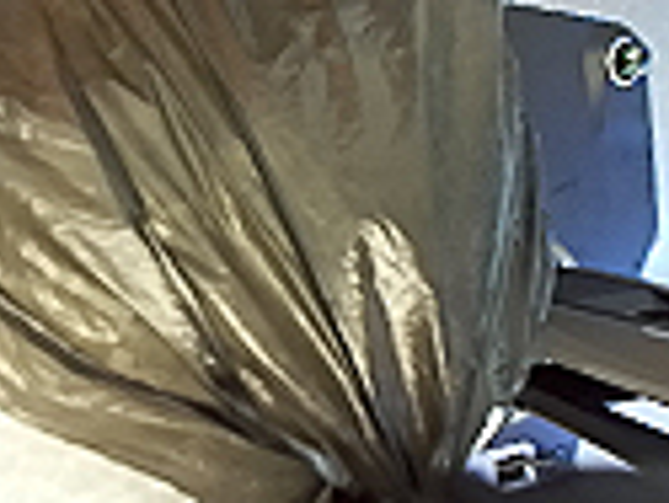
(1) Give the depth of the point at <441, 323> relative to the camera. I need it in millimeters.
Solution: 126 millimeters
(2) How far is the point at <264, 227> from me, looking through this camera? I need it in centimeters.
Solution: 13.0 centimeters
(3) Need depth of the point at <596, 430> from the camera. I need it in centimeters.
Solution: 23.9 centimeters
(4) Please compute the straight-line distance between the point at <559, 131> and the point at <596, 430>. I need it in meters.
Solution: 0.411 meters
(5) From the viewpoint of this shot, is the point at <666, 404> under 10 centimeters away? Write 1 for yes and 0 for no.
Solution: 0
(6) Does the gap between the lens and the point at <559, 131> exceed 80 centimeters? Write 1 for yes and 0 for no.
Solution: 0
